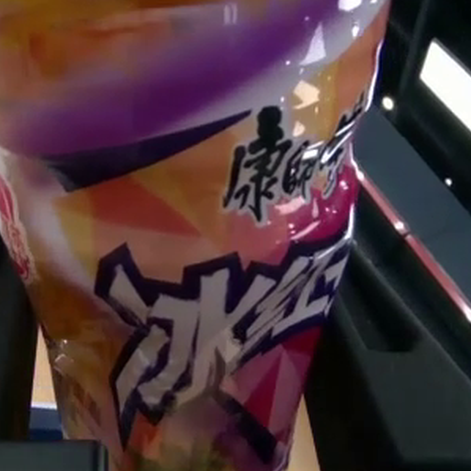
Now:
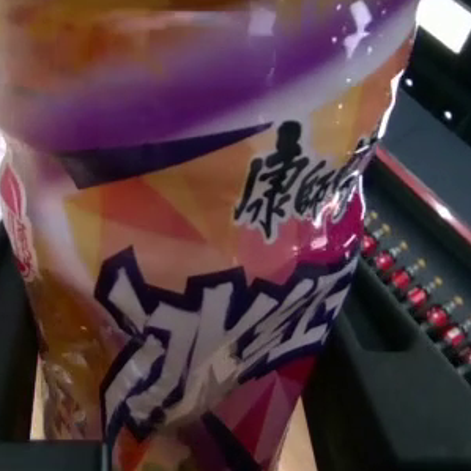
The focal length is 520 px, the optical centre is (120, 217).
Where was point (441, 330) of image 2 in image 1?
hidden
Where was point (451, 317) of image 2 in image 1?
hidden
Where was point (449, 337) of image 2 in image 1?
hidden
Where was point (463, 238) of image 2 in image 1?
out of view
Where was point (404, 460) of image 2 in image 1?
on the gripper
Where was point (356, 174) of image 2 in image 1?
on the gripper
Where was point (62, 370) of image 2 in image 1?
on the gripper
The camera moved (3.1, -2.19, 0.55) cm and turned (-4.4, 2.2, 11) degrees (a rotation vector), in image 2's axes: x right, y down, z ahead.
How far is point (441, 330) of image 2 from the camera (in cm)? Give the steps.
Same point in image 1: hidden, so can't triangulate
Depth ≈ 172.8 cm
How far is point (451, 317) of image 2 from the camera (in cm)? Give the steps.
Same point in image 1: hidden, so can't triangulate
Depth ≈ 174.3 cm
